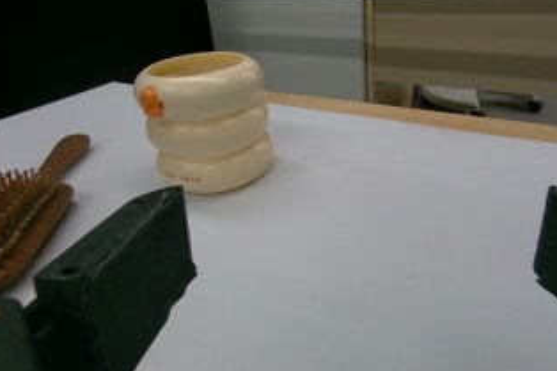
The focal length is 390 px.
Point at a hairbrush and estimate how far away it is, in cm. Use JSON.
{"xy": [11, 205], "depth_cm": 26.7}
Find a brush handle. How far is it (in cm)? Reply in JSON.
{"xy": [70, 146], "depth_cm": 38.9}
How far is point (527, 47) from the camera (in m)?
1.255
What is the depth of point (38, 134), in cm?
47.0
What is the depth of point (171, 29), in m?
1.481
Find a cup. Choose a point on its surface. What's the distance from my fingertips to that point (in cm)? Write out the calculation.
Where the fingertips would meet: pixel (357, 199), depth ~ 11.2 cm
Cup: pixel (199, 89), depth ~ 27.6 cm
Forward = object depth - fingertip depth = 27.6 - 11.2 = 16.4 cm
Right of the fingertips ~ -10.0 cm
Down from the fingertips ~ -6.9 cm
Total distance = sqrt(forward**2 + right**2 + down**2) = sqrt(16.4**2 + (-10.0)**2 + (-6.9)**2) = 20.4 cm
